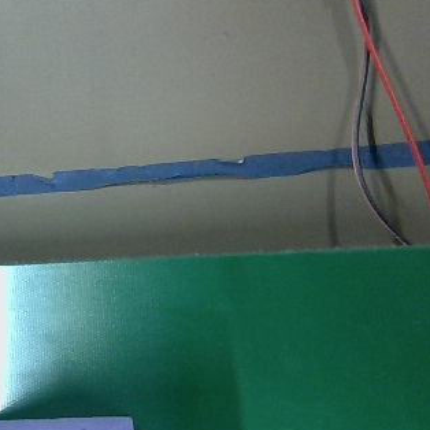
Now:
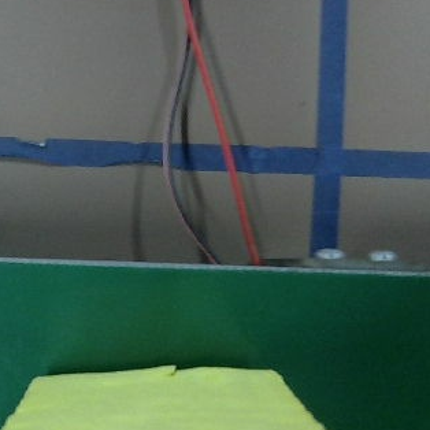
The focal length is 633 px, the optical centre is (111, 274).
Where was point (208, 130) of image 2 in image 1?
[394, 131]
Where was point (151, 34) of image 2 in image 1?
[332, 54]
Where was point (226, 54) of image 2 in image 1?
[406, 59]
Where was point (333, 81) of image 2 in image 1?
out of view
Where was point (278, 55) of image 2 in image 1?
out of view
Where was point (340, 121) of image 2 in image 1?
out of view
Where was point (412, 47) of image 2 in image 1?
out of view
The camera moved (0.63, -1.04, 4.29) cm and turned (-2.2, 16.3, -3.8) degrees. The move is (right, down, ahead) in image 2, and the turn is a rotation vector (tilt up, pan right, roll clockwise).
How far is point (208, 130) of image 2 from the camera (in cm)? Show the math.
Match in image 1: (394, 131)
Lens distortion: small
With the camera's turn undone = (394, 131) rotated by (2.2, -16.3, 3.8) degrees = (208, 130)
Disparity in x = 208 − 208 = 0 px, too small to triangulate
Depth ≈ 24.1 cm
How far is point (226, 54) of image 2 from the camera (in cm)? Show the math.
Match in image 1: (406, 59)
Lens distortion: small
With the camera's turn undone = (406, 59) rotated by (2.2, -16.3, 3.8) degrees = (223, 64)
Disparity in y = 64 − 54 = 10 px
Pixels from centre = 64 − 274 = -210 px
Depth = (focal length × move down − pixels from centre × move ahead) / disparity = (633 × (-1.04) − (-210) × 4.29) / 10 = (-658.32 − (-900.9)) / 10 = 242.58 / 10 = 24.3 cm
